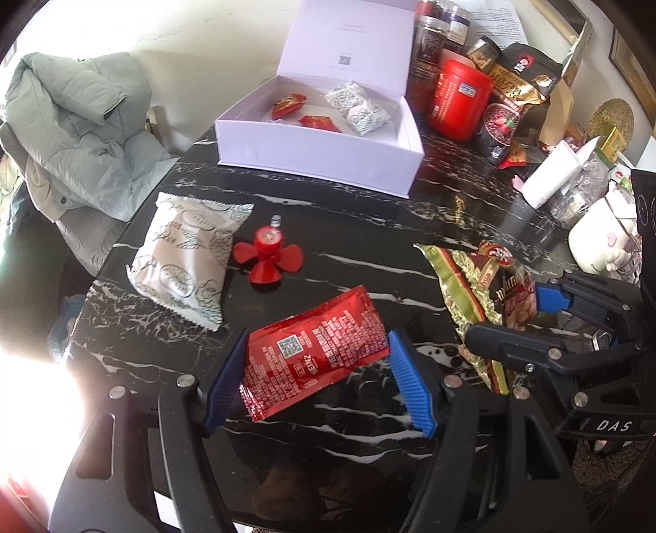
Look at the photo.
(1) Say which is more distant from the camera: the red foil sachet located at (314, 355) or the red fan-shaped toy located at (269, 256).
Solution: red fan-shaped toy
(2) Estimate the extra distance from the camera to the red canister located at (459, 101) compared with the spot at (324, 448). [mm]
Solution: 201
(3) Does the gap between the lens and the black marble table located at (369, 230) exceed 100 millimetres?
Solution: yes
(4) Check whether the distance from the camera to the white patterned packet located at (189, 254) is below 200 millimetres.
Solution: yes
